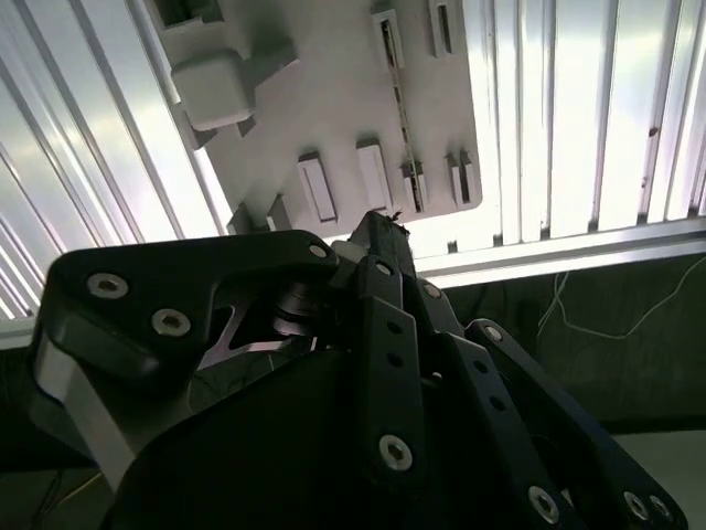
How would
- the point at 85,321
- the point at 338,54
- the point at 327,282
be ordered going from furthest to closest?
the point at 338,54 → the point at 327,282 → the point at 85,321

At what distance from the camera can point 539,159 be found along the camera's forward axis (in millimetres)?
346

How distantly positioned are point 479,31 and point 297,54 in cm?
12.8

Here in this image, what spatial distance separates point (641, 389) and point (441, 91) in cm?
174.8

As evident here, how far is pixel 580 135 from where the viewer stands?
0.334 m

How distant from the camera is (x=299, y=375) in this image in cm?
8.1

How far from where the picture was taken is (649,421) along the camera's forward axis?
5.551 feet

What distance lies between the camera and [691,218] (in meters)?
0.366

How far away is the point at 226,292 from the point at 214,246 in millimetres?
11

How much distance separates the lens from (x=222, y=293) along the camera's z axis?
0.090 metres

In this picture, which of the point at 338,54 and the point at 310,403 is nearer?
the point at 310,403

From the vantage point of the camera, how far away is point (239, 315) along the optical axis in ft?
0.327

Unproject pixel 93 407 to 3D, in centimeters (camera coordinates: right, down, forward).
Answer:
(-4.1, 2.3, 6.8)

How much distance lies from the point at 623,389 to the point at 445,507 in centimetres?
188.6

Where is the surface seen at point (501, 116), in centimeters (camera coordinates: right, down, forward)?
(11.4, -11.1, 33.0)

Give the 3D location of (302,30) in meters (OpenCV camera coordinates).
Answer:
(-0.033, -0.160, 0.298)

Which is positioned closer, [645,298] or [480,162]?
[480,162]

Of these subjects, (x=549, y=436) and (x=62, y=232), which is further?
(x=62, y=232)

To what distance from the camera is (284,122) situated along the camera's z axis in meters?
0.331

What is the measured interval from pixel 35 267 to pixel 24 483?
206.2cm

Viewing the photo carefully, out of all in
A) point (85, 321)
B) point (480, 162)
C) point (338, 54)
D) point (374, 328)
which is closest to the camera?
point (85, 321)

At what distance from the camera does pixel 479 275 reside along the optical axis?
40.4 centimetres

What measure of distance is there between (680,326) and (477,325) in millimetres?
1720
